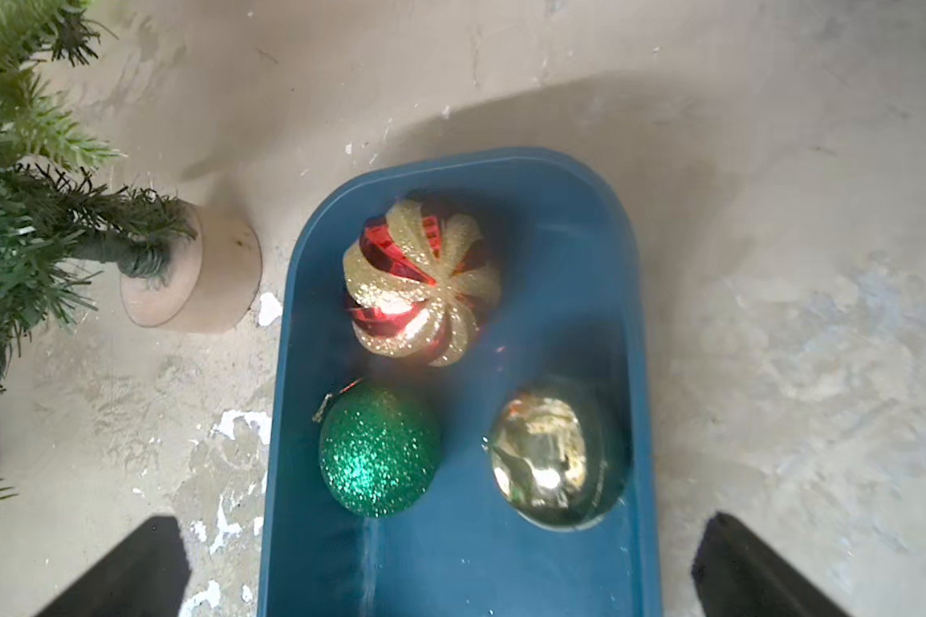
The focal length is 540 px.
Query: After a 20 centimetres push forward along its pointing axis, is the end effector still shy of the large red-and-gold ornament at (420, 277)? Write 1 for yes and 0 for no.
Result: 0
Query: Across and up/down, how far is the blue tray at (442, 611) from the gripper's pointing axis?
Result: It's 0.1 centimetres right and 18.0 centimetres down in the gripper's frame.
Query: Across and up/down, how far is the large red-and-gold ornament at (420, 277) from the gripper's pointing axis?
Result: It's 0.8 centimetres left and 2.7 centimetres down.
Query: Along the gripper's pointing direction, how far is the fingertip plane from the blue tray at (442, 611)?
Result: Looks like 9.7 centimetres.
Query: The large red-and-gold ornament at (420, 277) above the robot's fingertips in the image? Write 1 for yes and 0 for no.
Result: 1.
